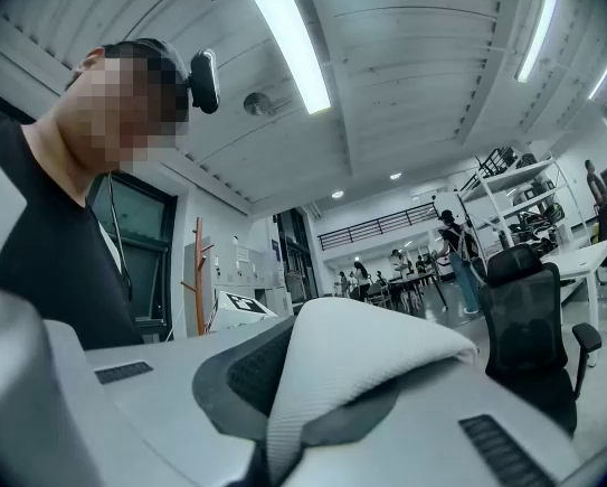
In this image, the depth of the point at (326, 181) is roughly 2.52 metres.
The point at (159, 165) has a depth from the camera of 1.48 metres.
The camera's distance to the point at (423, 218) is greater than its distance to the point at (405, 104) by 2.42 metres.
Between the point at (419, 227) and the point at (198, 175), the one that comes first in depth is the point at (198, 175).
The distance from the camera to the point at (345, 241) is 4.27 metres.
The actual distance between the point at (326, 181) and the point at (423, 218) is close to 3.25 metres.
